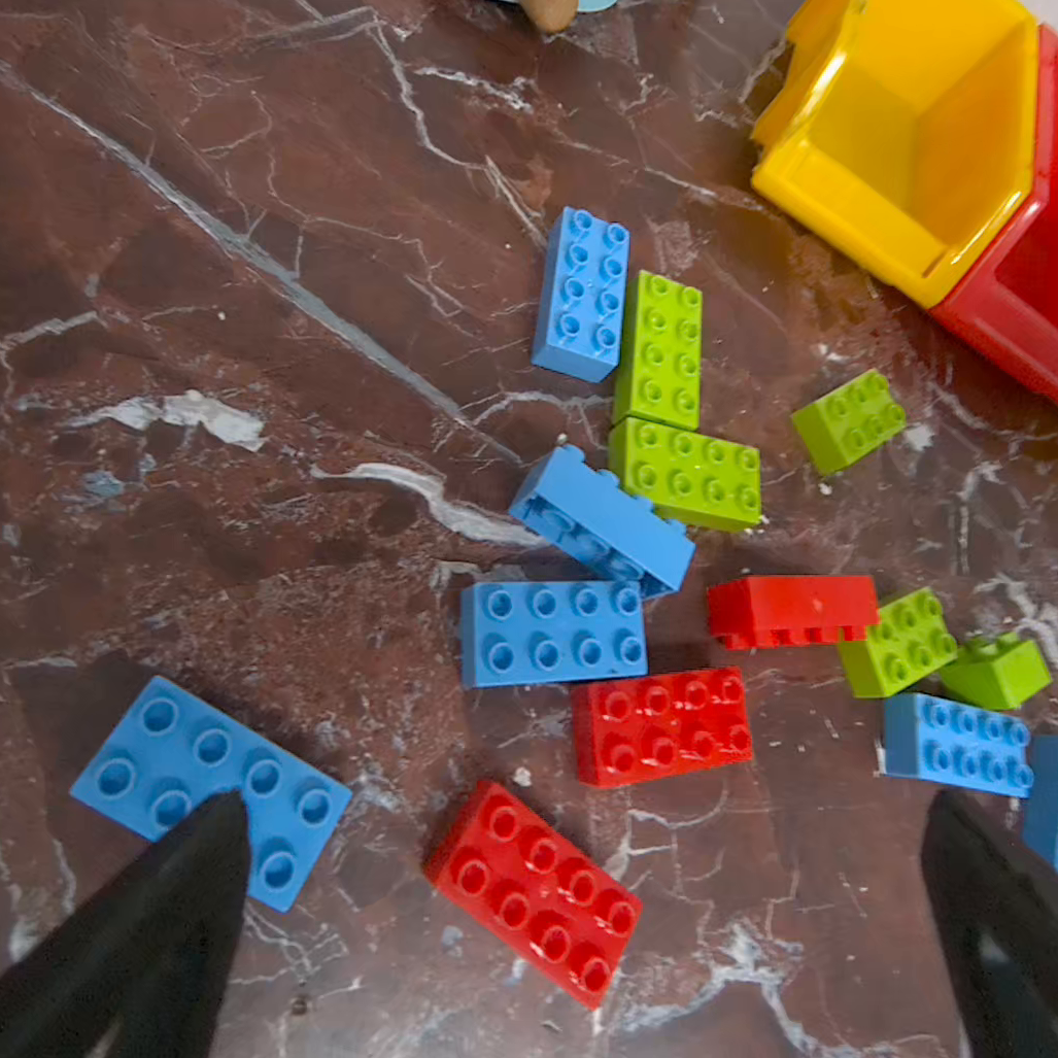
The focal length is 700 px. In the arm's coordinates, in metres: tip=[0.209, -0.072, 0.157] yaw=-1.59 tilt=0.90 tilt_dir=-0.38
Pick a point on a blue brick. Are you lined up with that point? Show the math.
Blue brick: pixel (178, 754)
Spot straight below the gripper: (383, 772)
Gap right in the image ≈ -0.058 m
Gap up in the image ≈ 0.007 m
Image right, in the arm's axes = (cos(yaw), sin(yaw)) = (cos(-1.59), sin(-1.59)) = (-0.019, -1.000)
Image up, in the arm's axes = (-sin(yaw), cos(yaw)) = (1.000, -0.019)
Move = gap right × image right + gap up × image up = -0.058 × (-0.019, -1.000) + 0.007 × (1.000, -0.019) = (0.008, 0.058) m
Goal = tip + move = (0.209, -0.072) + (0.008, 0.058) = (0.217, -0.014) m
Length of the move = √(0.008² + 0.058²) = 0.059 m
Lined up (within 0.02 m)? 0.059 ≥ 0.02, so no
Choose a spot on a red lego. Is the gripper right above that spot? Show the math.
Red lego: pixel (508, 869)
Spot straight below the gripper: (383, 772)
Gap right in the image ≈ 0.038 m
Gap up in the image ≈ -0.026 m
Image right, in the arm's axes = (cos(yaw), sin(yaw)) = (cos(-1.59), sin(-1.59)) = (-0.019, -1.000)
Image up, in the arm's axes = (-sin(yaw), cos(yaw)) = (1.000, -0.019)
Move = gap right × image right + gap up × image up = 0.038 × (-0.019, -1.000) + (-0.026) × (1.000, -0.019) = (-0.027, -0.038) m
Goal = tip + move = (0.209, -0.072) + (-0.027, -0.038) = (0.182, -0.110) m
Length of the move = √((-0.027)² + (-0.038)²) = 0.047 m
Lined up (within 0.02 m)? 0.047 ≥ 0.02, so no
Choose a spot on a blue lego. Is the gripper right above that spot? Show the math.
Blue lego: pixel (577, 346)
Spot straight below the gripper: (383, 772)
Gap right in the image ≈ 0.059 m
Gap up in the image ≈ 0.147 m
Image right, in the arm's axes = (cos(yaw), sin(yaw)) = (cos(-1.59), sin(-1.59)) = (-0.019, -1.000)
Image up, in the arm's axes = (-sin(yaw), cos(yaw)) = (1.000, -0.019)
Move = gap right × image right + gap up × image up = 0.059 × (-0.019, -1.000) + 0.147 × (1.000, -0.019) = (0.146, -0.062) m
Goal = tip + move = (0.209, -0.072) + (0.146, -0.062) = (0.355, -0.134) m
Length of the move = √(0.146² + (-0.062)²) = 0.159 m
Lined up (within 0.02 m)? 0.159 ≥ 0.02, so no
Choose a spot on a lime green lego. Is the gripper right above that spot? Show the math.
Lime green lego: pixel (693, 475)
Spot straight below the gripper: (383, 772)
Gap right in the image ≈ 0.112 m
Gap up in the image ≈ 0.103 m
Image right, in the arm's axes = (cos(yaw), sin(yaw)) = (cos(-1.59), sin(-1.59)) = (-0.019, -1.000)
Image up, in the arm's axes = (-sin(yaw), cos(yaw)) = (1.000, -0.019)
Move = gap right × image right + gap up × image up = 0.112 × (-0.019, -1.000) + 0.103 × (1.000, -0.019) = (0.101, -0.114) m
Goal = tip + move = (0.209, -0.072) + (0.101, -0.114) = (0.310, -0.186) m
Length of the move = √(0.101² + (-0.114)²) = 0.152 m
Lined up (within 0.02 m)? 0.152 ≥ 0.02, so no
